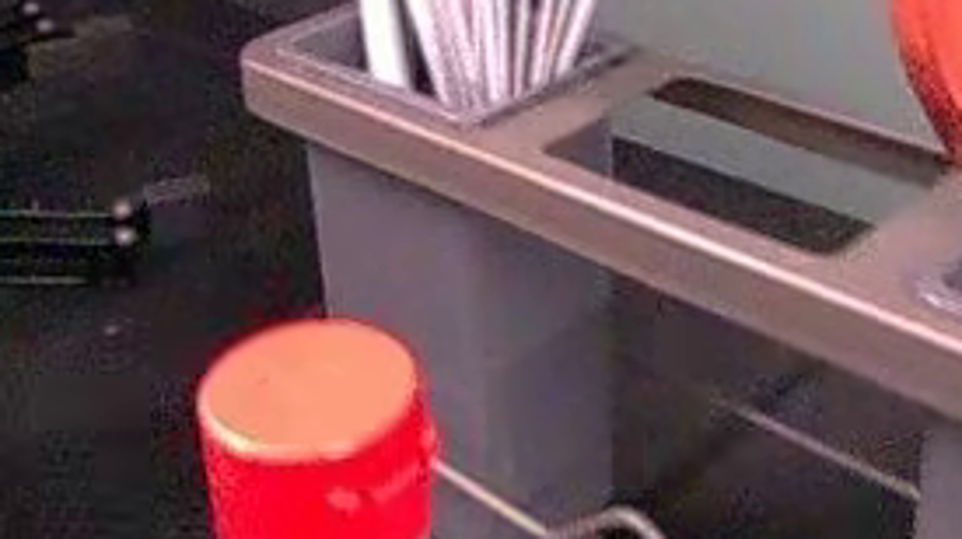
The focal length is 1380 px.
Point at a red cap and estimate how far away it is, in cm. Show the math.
Pixel: (316, 428)
Edge pixels: (206, 476), (435, 441)
Apparent size = sqrt((435 - 206)^2 + (476 - 441)^2) = 232 px
Physical size: about 3.0 cm
Depth = focal length * physical size / apparent size = 1380 * 3.0 / 232 = 17.8 cm
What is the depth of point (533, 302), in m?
0.30
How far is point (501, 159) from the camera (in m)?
0.26
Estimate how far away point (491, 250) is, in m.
0.29
